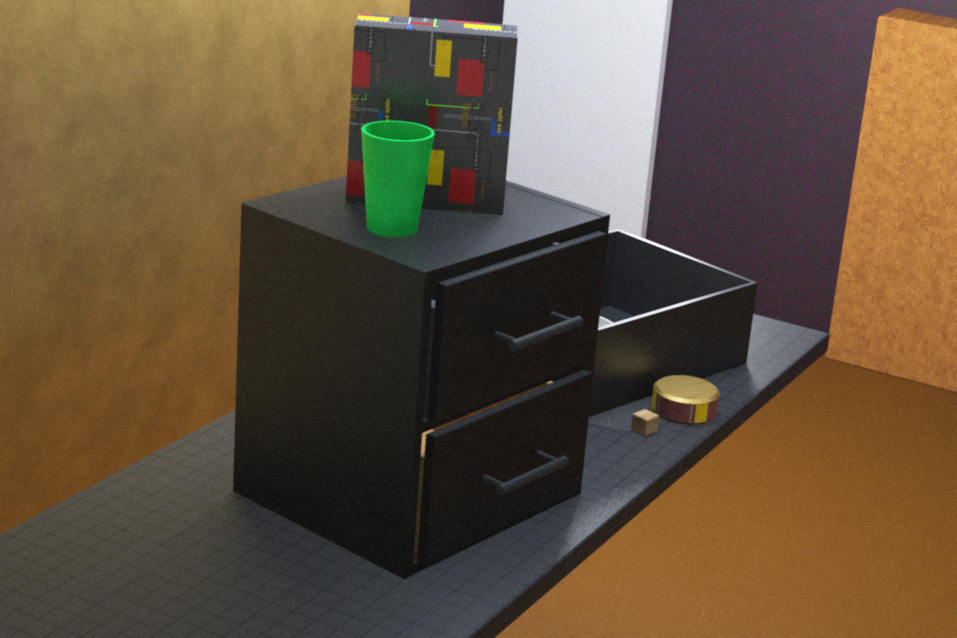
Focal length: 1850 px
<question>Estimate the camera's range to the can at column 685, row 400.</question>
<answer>7.7 ft.</answer>
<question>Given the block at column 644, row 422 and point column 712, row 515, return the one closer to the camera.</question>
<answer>It looks like the block at column 644, row 422 is nearer.</answer>
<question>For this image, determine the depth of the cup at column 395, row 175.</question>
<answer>I'd say 6.1 ft.</answer>
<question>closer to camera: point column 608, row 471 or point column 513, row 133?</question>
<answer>The closer one is point column 608, row 471.</answer>
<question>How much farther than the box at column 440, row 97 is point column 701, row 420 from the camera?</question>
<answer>That's about 1.3 ft.</answer>
